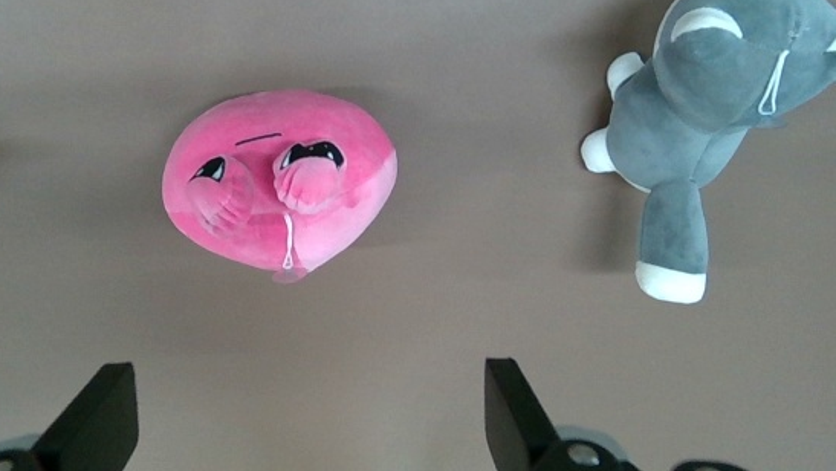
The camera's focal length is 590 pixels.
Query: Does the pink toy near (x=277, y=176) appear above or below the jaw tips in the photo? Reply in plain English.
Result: In the photo, the pink toy near (x=277, y=176) is above the jaw tips.
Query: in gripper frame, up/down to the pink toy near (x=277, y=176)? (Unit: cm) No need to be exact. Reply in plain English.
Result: Roughly 2 cm up.
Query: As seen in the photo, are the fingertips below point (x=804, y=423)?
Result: No.
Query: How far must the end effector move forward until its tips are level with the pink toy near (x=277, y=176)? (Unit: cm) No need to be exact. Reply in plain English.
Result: Approx. 22 cm.
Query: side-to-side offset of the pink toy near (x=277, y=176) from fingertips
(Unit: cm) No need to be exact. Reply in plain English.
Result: Best guess: 3 cm left.
